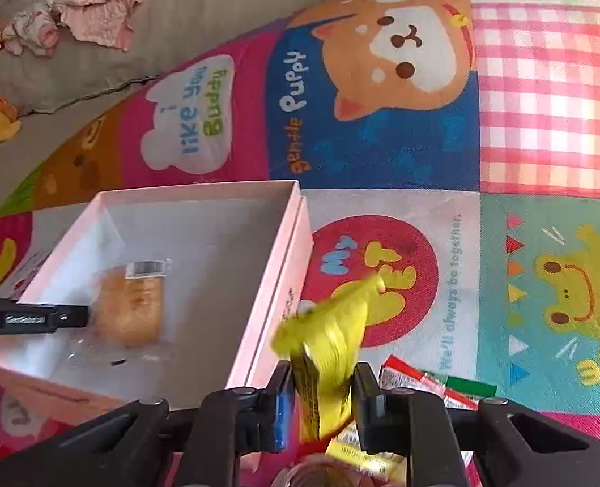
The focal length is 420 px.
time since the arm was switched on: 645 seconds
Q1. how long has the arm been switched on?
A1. 645 seconds

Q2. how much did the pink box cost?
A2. i can't tell what the box cost from a photo.

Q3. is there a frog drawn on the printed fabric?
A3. yes, there's a smiling green frog on the right side.

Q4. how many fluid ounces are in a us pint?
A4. there are 16 us fluid ounces in a us pint.

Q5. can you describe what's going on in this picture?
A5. a black gripper is holding a blurry yellow packet above a bright patchwork fabric printed with cartoon animals. to the left is an open pink box with a bread-like item in clear wrapping inside, and more small packages sit near the bottom. a bit of grey fabric shows in the top left corner.

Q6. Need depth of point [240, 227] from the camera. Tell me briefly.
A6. Depth: 34.0 centimeters.

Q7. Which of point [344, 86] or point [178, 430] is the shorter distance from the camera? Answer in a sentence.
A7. Point [178, 430] is closer to the camera.

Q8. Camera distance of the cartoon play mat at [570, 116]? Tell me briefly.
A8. Approximately 30.0 centimeters.

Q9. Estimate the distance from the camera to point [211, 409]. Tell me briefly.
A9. Maybe 8.2 centimeters.

